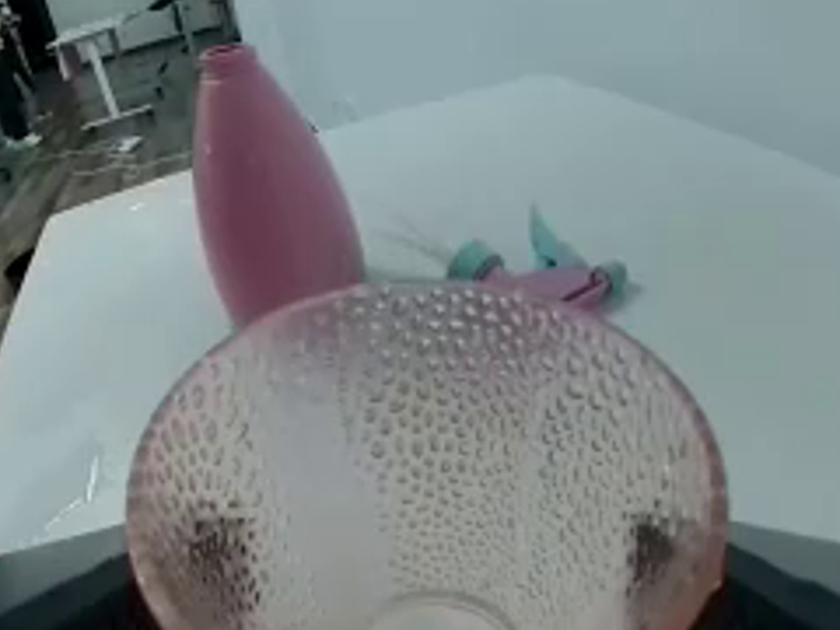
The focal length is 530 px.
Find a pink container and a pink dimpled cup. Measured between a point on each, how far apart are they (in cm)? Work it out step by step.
Pink container: at (271, 197), depth ≈ 24.4 cm
Pink dimpled cup: at (425, 526), depth ≈ 10.4 cm
Offset across the image ≈ 11.4 cm
Depth offset = 24.4 - 10.4 = 14.0 cm
Total distance = sqrt(offset across the image^2 + depth offset^2) = sqrt(11.4^2 + 14.0^2) = 18.1 cm
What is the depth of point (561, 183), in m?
0.392
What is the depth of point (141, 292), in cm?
33.7
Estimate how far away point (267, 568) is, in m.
0.089
